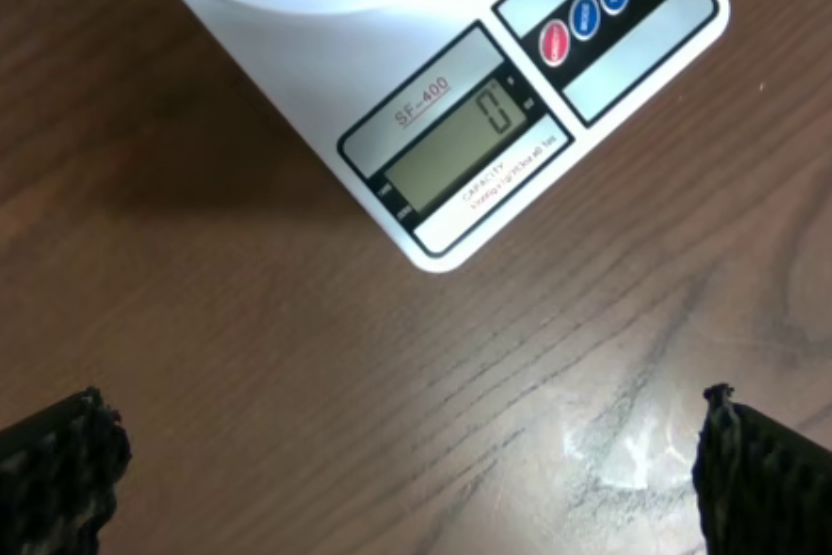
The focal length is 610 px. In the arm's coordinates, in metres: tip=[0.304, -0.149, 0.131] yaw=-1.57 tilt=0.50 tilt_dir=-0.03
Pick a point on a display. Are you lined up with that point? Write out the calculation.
Display: at (482, 123)
Spot straight below the gripper: (404, 323)
Error right in the picture ≈ 0.027 m
Error up in the picture ≈ 0.074 m
Picture right, in the arm's axes = (cos(yaw), sin(yaw)) = (cos(-1.57), sin(-1.57)) = (0.001, -1.000)
Picture up, in the arm's axes = (-sin(yaw), cos(yaw)) = (1.000, 0.001)
Move = error right × picture right + error up × picture up = 0.027 × (0.001, -1.000) + 0.074 × (1.000, 0.001) = (0.074, -0.027) m
Goal = tip + move = (0.304, -0.149) + (0.074, -0.027) = (0.378, -0.176) m
Distance to move = √(0.074² + (-0.027)²) = 0.079 m
Lined up (within 0.02 m)? 0.079 ≥ 0.02, so no
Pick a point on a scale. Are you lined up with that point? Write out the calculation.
Scale: at (458, 19)
Spot straight below the gripper: (404, 323)
Error right in the picture ≈ 0.017 m
Error up in the picture ≈ 0.109 m
Picture right, in the arm's axes = (cos(yaw), sin(yaw)) = (cos(-1.57), sin(-1.57)) = (0.001, -1.000)
Picture up, in the arm's axes = (-sin(yaw), cos(yaw)) = (1.000, 0.001)
Move = error right × picture right + error up × picture up = 0.017 × (0.001, -1.000) + 0.109 × (1.000, 0.001) = (0.109, -0.017) m
Goal = tip + move = (0.304, -0.149) + (0.109, -0.017) = (0.413, -0.166) m
Distance to move = √(0.109² + (-0.017)²) = 0.110 m
Lined up (within 0.02 m)? 0.110 ≥ 0.02, so no
